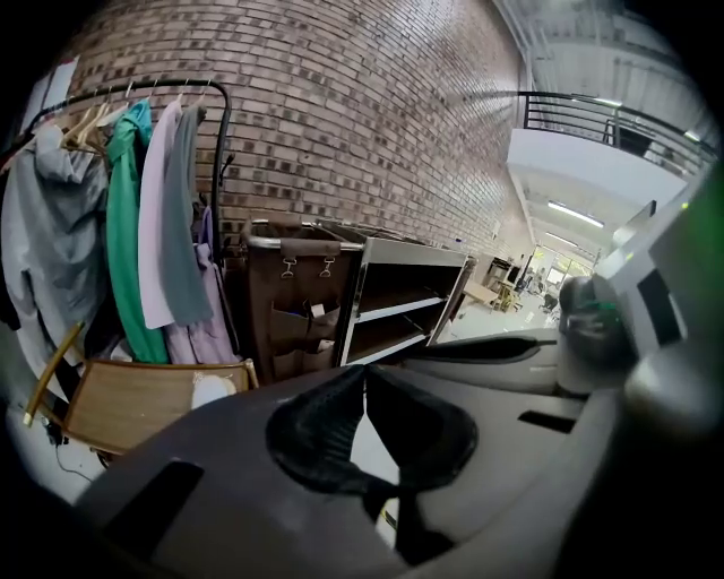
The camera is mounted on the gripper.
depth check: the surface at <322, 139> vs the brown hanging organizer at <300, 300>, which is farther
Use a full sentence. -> Out of the surface at <322, 139> and the brown hanging organizer at <300, 300>, the one further from the camera is the surface at <322, 139>.
